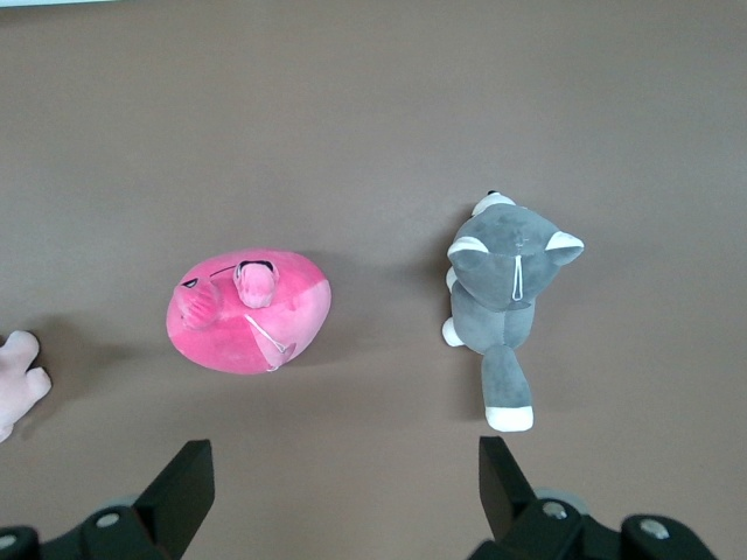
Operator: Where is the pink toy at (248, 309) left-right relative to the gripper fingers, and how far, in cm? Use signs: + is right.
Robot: -11.6
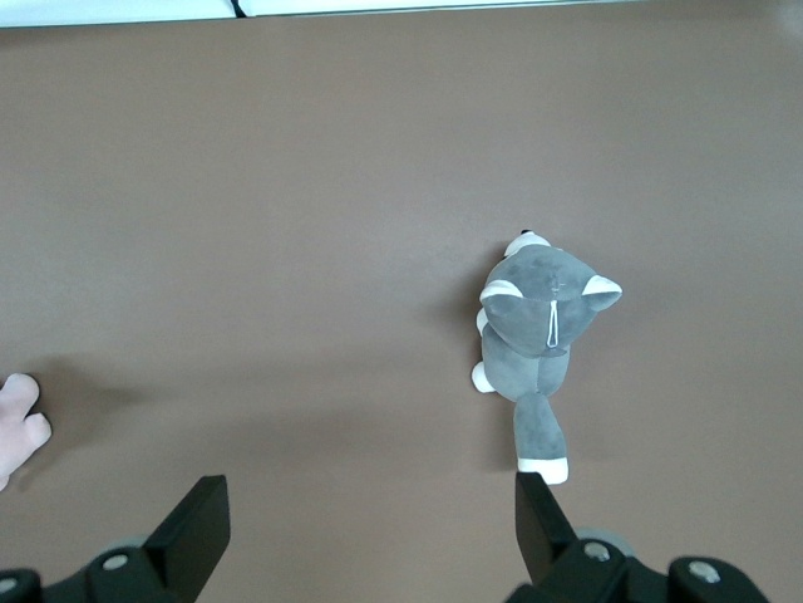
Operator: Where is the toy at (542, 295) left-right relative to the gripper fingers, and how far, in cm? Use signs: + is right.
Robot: 14.7
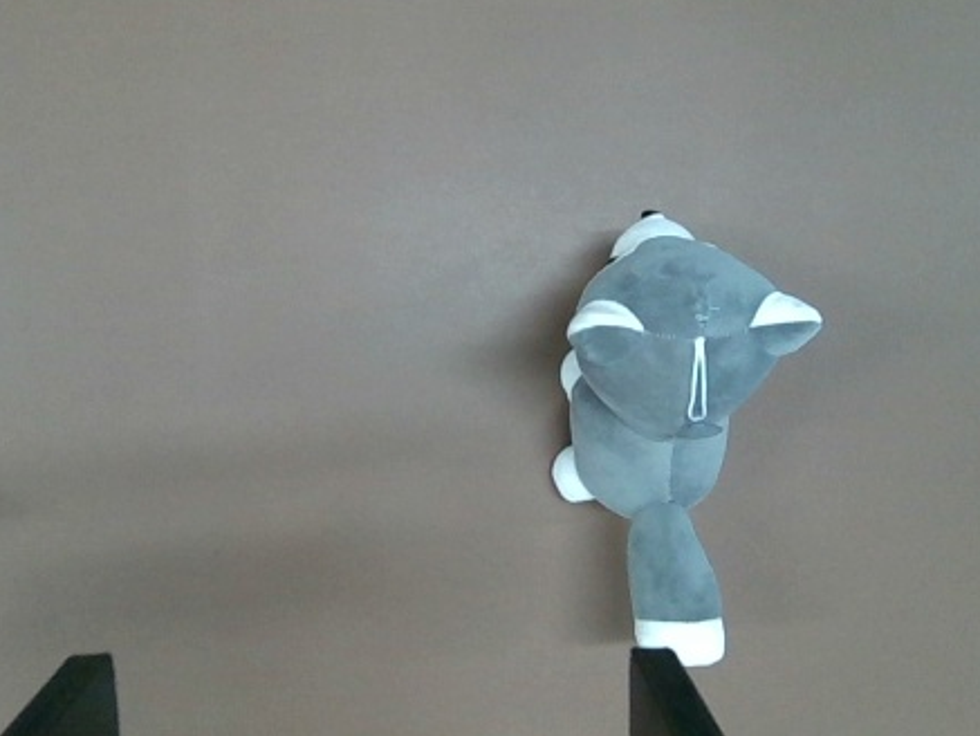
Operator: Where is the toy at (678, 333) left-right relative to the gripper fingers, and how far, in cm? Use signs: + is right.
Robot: 14.6
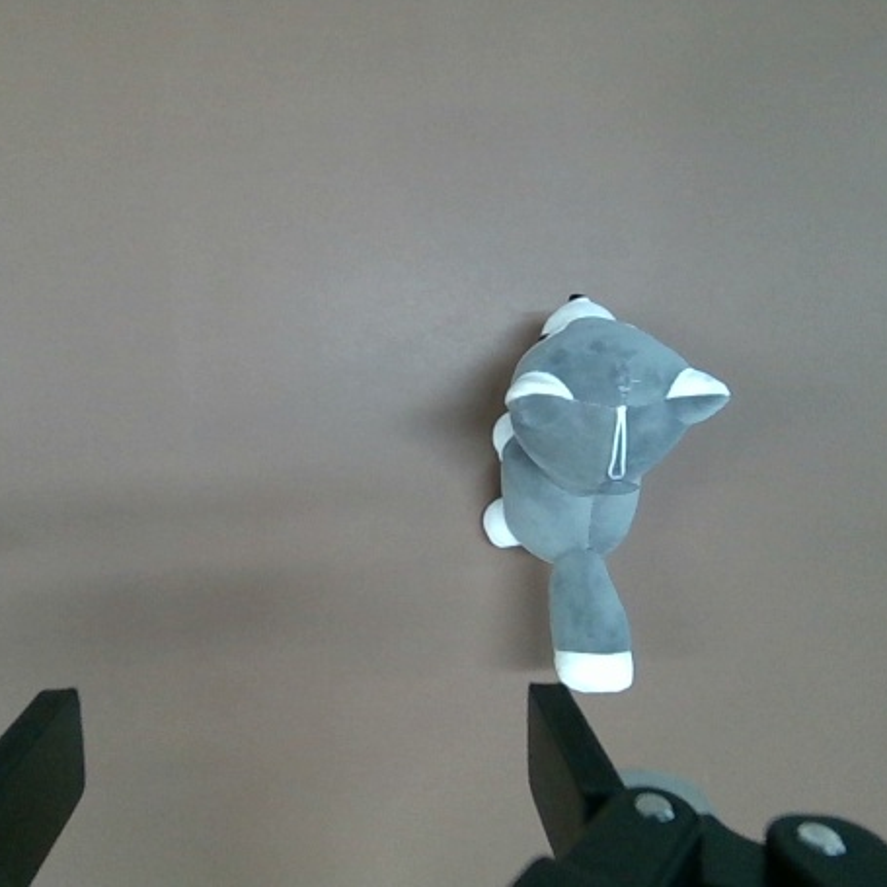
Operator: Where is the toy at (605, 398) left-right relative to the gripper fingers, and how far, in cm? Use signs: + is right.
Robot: 16.7
